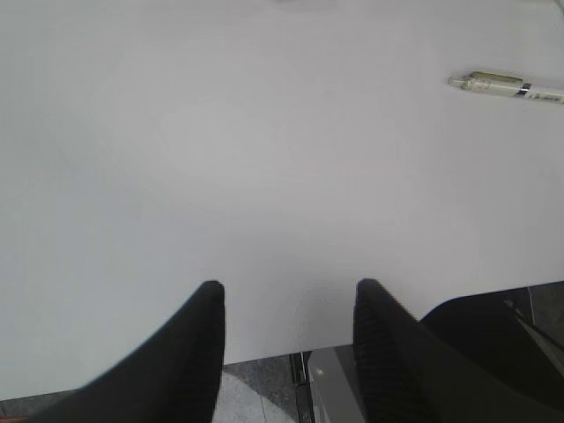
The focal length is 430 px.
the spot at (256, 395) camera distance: 113.4 cm.
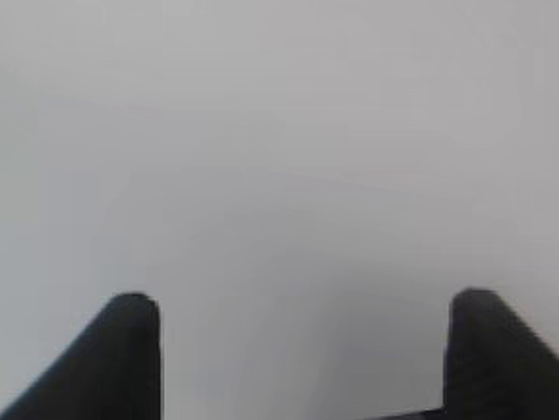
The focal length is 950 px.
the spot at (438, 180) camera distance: 35.1 cm.
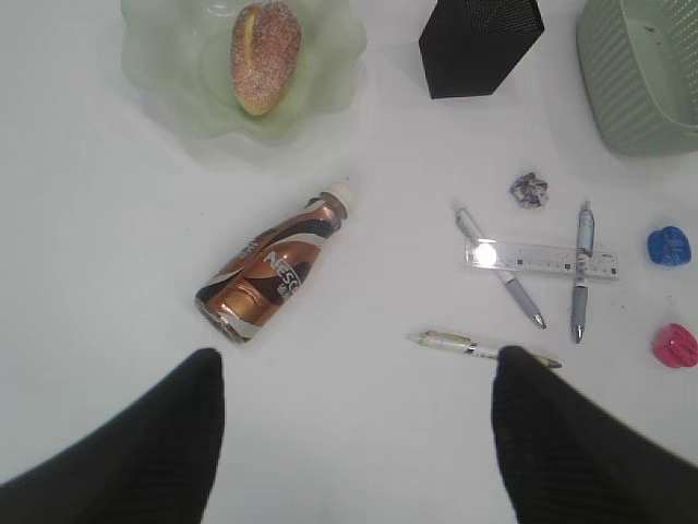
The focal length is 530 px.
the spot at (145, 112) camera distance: 50.4 cm.
